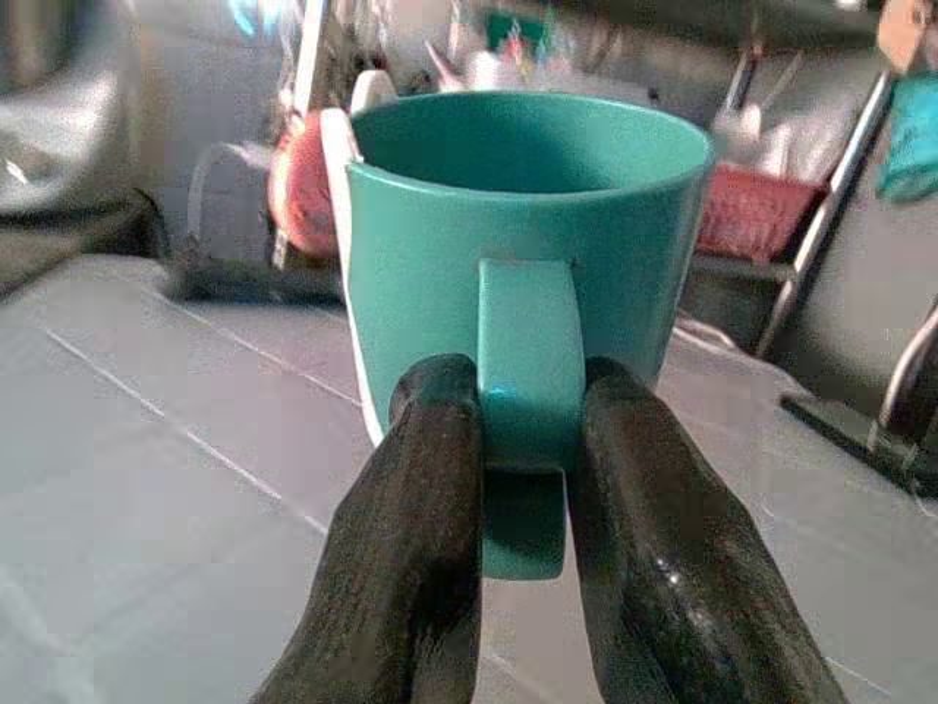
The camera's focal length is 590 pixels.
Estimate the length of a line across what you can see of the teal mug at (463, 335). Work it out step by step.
True size ≈ 6.8 cm
Opposite edges: (354, 334), (667, 337)
Size in the image = √((667 − 354)² + (337 − 334)²) = 313 px
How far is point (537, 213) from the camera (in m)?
0.094
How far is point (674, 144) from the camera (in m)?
0.143
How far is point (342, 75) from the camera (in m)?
0.646
